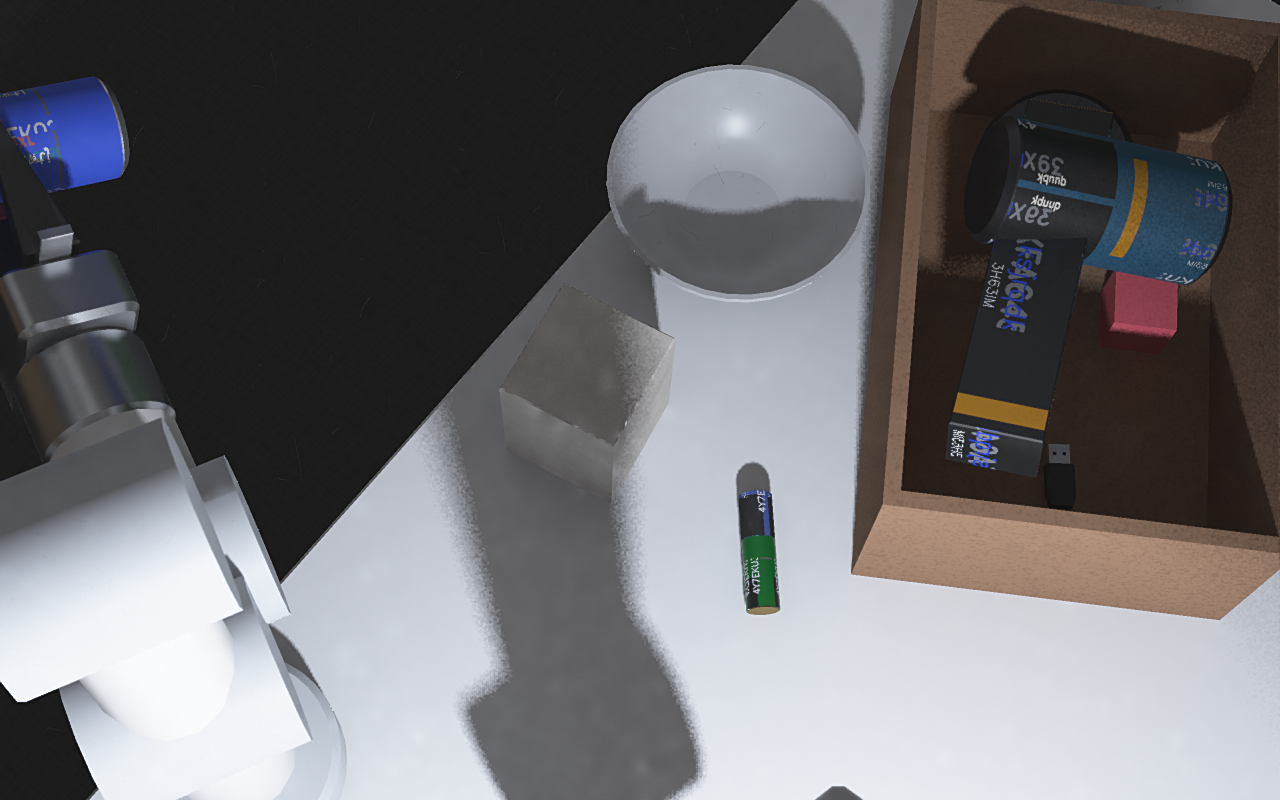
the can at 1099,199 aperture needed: 6.5 cm
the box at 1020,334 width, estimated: 4.5 cm
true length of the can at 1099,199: 13.3 cm
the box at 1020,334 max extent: 12.0 cm
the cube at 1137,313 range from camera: 105.9 cm
